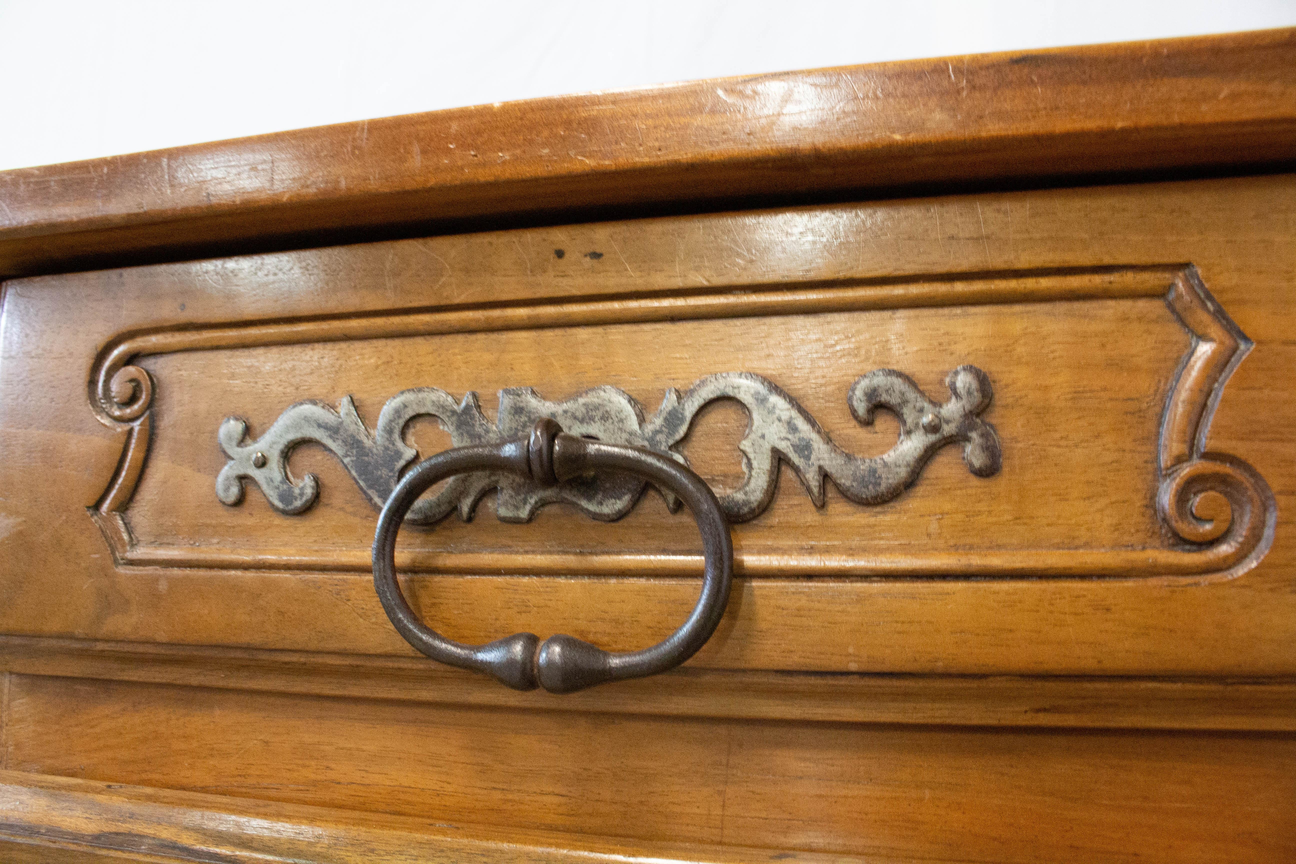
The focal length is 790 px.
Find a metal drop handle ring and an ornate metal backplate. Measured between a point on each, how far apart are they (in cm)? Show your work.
Metal drop handle ring: at (557, 649), depth: about 17.5 cm
Ornate metal backplate: at (618, 424), depth: about 19.2 cm
Gap across the image: about 5.2 cm
Depth gap = 19.2 - 17.5 = 1.7 cm
Distance = sqrt(gap across the image^2 + depth gap^2) = sqrt(5.2^2 + 1.7^2) = 5.5 cm
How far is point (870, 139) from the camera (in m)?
0.17
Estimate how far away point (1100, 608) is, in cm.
17.2
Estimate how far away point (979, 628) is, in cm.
17.5
